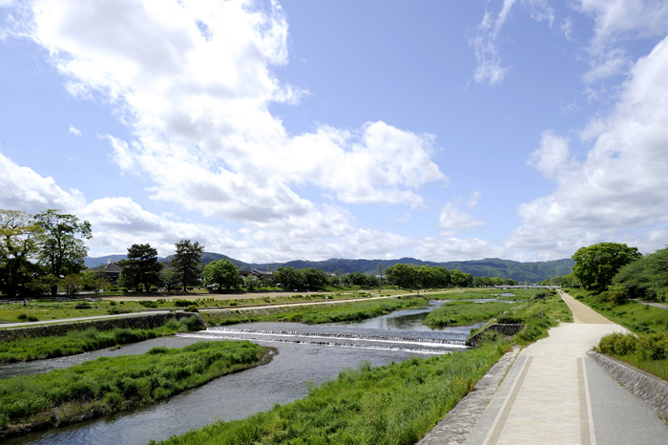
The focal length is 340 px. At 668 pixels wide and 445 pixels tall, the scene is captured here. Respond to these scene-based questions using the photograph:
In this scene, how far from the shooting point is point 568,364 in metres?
18.5

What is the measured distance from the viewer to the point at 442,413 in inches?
492

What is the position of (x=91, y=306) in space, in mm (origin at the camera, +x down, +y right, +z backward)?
(12789, -37198, -52625)

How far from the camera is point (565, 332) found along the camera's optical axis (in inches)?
1195

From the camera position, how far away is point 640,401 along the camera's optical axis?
12.5 m

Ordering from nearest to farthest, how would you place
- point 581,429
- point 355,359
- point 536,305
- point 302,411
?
1. point 581,429
2. point 302,411
3. point 355,359
4. point 536,305

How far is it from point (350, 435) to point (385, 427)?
143 centimetres

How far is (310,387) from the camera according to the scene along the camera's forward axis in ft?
70.0

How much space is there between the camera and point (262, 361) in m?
29.6

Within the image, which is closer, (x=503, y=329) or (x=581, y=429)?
(x=581, y=429)

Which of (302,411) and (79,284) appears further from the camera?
(79,284)

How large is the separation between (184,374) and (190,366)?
0.92 metres

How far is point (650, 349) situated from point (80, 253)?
86.5m

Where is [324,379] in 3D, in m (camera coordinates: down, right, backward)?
(10.74, -0.62, -23.52)

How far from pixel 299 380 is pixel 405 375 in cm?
741

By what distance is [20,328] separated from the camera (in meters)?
33.0

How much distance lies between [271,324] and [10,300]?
45564mm

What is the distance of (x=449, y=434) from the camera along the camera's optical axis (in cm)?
1024

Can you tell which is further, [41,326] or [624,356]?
[41,326]

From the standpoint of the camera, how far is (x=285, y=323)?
5469 cm

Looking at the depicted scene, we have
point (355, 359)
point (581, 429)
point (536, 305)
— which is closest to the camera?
point (581, 429)

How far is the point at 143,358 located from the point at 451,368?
22955 mm

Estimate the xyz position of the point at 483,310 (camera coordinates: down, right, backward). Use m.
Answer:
(15.49, 26.22, -60.31)
